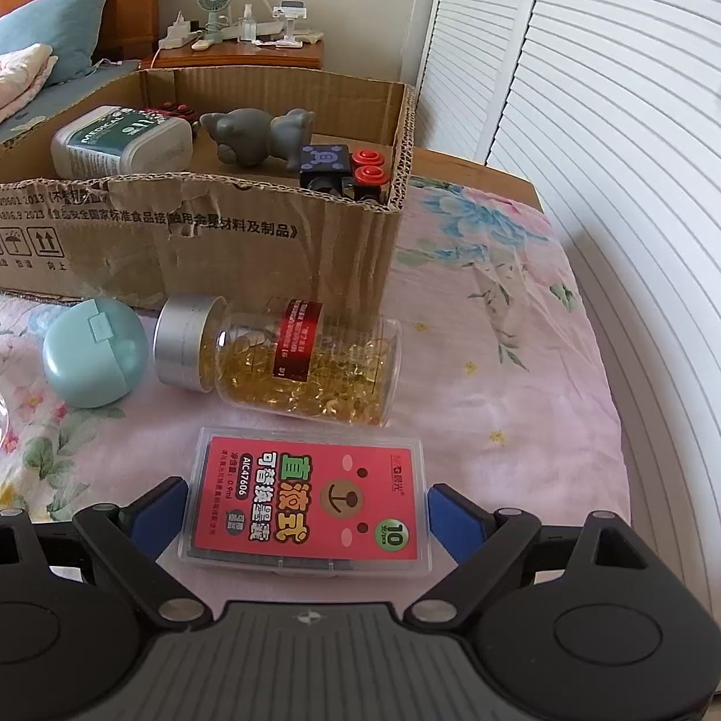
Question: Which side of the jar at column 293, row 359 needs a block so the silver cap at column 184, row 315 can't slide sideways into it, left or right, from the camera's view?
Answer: left

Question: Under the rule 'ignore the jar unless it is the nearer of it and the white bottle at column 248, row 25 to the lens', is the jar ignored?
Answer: no

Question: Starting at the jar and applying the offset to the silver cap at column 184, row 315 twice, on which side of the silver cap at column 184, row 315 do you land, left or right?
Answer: left

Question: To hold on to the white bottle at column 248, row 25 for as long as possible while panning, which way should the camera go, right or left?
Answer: left

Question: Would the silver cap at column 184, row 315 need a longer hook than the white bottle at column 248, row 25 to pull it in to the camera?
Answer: no

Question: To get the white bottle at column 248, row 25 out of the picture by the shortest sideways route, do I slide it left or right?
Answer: left

